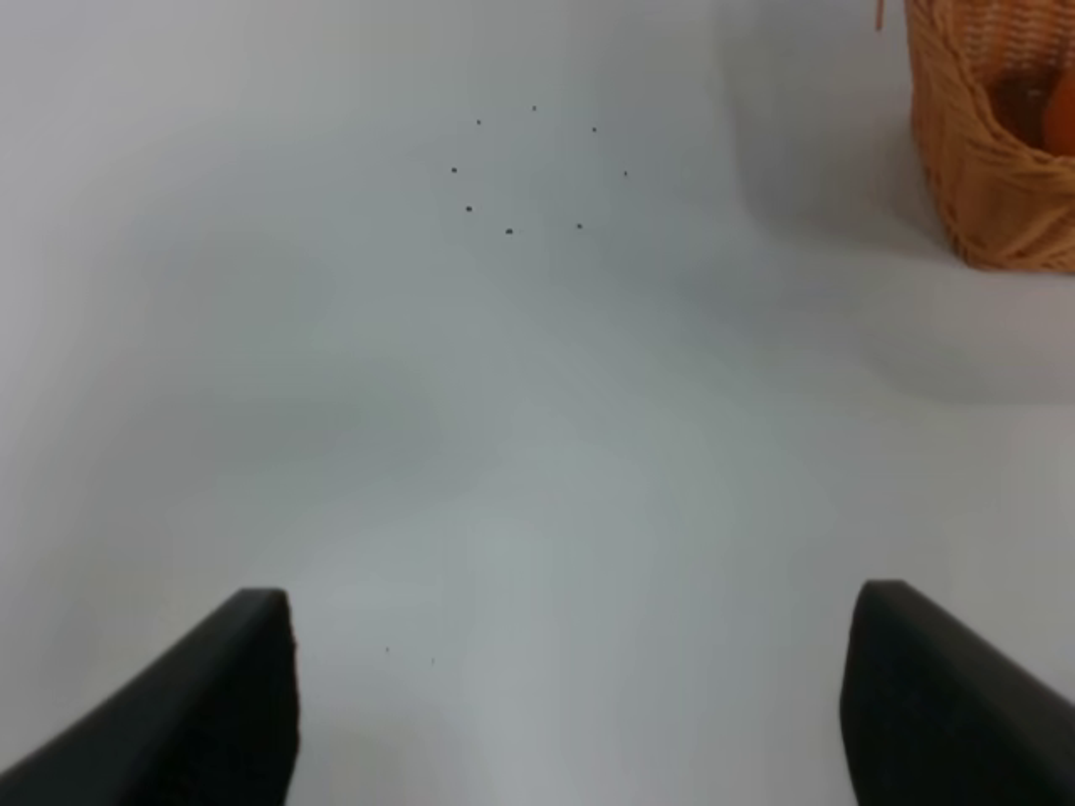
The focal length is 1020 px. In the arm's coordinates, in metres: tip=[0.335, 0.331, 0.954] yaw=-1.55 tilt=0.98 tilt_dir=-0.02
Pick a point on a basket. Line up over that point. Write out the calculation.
Basket: at (990, 151)
Where the gripper would land: below the picture
Gap right in the picture ≈ 0.184 m
Gap up in the picture ≈ 0.263 m
Picture right, in the arm's axes = (cos(yaw), sin(yaw)) = (cos(-1.55), sin(-1.55)) = (0.021, -1.000)
Picture up, in the arm's axes = (-sin(yaw), cos(yaw)) = (1.000, 0.021)
Move = gap right * picture right + gap up * picture up = 0.184 * (0.021, -1.000) + 0.263 * (1.000, 0.021) = (0.267, -0.178) m
Target = tip + move = (0.335, 0.331) + (0.267, -0.178) = (0.602, 0.153) m
Distance to move = sqrt(0.267^2 + (-0.178)^2) = 0.321 m
Already lined up (within 0.02 m)? 0.321 >= 0.02, so no
